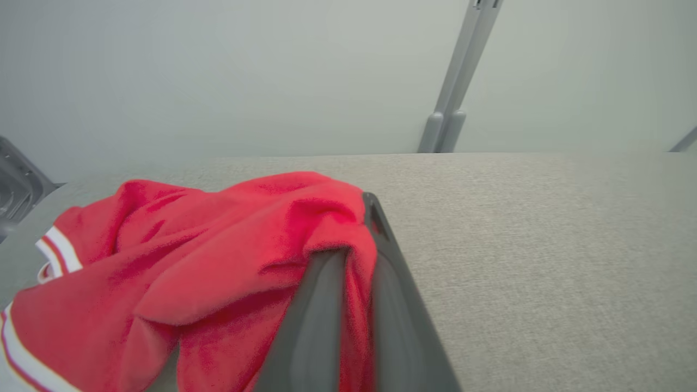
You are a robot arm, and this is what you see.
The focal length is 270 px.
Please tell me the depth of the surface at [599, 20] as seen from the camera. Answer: About 51.7 cm.
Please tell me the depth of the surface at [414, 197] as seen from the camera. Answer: About 26.3 cm.
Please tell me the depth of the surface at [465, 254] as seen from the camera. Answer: About 22.2 cm.
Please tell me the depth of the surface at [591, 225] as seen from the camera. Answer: About 25.7 cm.
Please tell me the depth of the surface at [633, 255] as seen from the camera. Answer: About 23.6 cm.
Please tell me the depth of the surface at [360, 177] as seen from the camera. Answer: About 28.8 cm.
